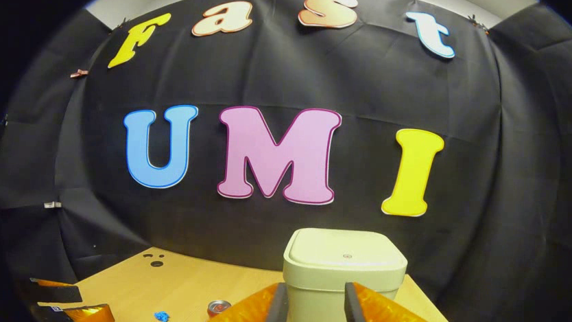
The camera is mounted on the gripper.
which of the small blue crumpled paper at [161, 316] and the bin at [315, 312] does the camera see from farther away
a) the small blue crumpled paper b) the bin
a
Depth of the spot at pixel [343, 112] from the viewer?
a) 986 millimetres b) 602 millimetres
b
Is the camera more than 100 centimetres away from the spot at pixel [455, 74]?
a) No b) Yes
a
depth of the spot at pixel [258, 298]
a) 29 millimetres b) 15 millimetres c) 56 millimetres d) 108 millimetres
d
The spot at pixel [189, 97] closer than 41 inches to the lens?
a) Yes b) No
a
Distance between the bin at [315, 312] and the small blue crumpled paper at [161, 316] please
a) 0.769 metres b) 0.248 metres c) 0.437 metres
c
